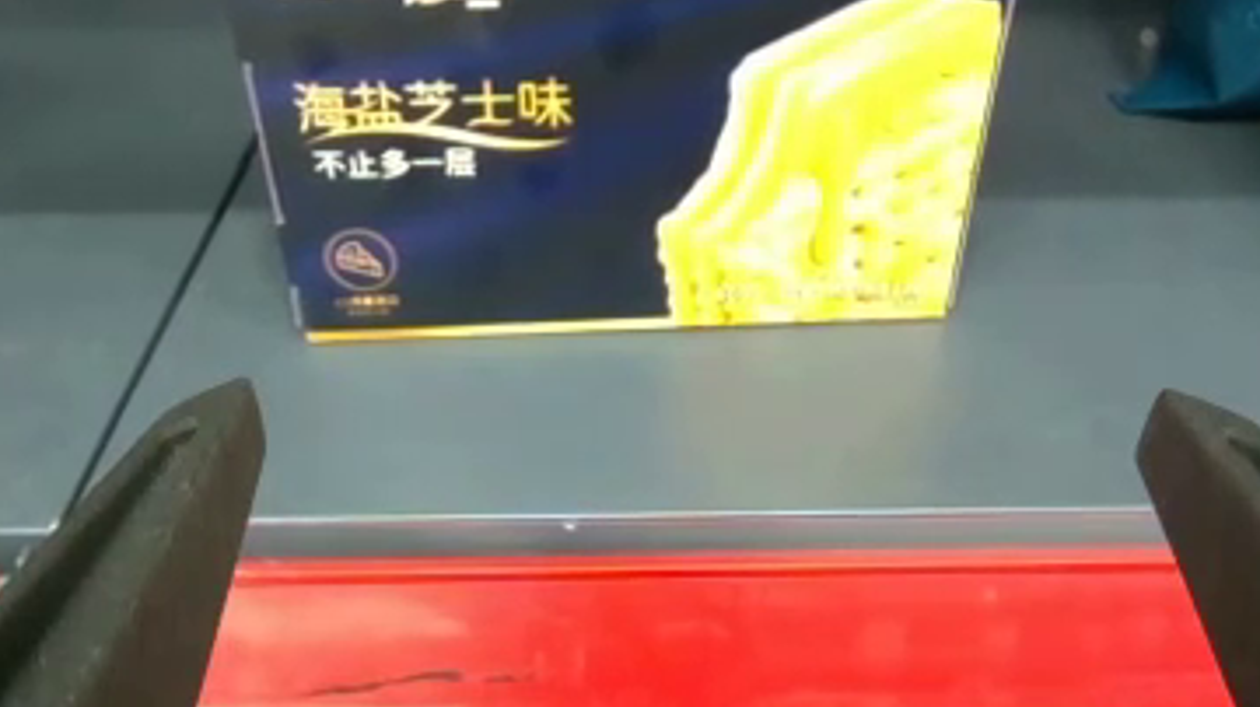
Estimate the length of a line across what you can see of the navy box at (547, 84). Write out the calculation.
Actual size ≈ 18.5 cm
Edges: (249, 95), (998, 69)
Size in pixels = √((998 - 249)² + (95 - 69)²) = 749 px
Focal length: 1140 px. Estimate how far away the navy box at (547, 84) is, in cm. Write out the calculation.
Distance from the camera = focal length × actual size / size in pixels = 1140 × 18.5 / 749 = 28.2 cm
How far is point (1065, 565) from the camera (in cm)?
25.2
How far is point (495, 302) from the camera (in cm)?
31.4
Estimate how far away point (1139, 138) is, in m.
0.397
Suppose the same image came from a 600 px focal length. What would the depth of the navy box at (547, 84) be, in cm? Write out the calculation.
Distance from the camera = focal length × actual size / size in pixels = 600 × 18.5 / 749 = 14.8 cm
